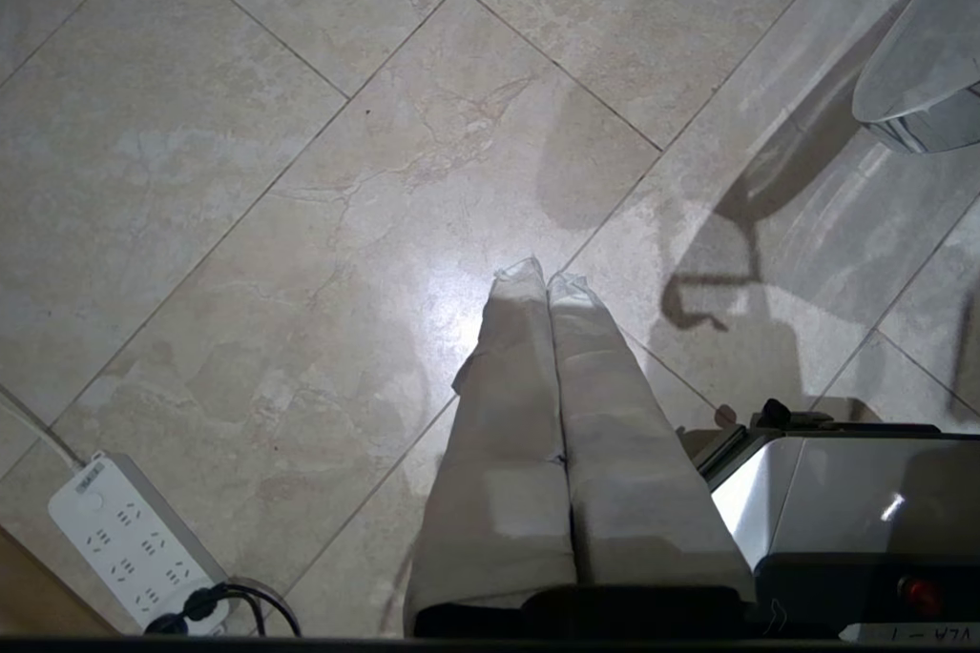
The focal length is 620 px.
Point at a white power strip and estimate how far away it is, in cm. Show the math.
Pixel: (130, 539)
Edges: (78, 473), (183, 601)
Apparent size = √((183 - 78)² + (601 - 473)²) = 166 px
Actual size ≈ 19.0 cm
Depth = focal length × actual size / apparent size = 620 × 19.0 / 166 = 71.0 cm
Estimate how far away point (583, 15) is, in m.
0.78
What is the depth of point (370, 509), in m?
0.72
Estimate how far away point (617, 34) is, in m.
0.78
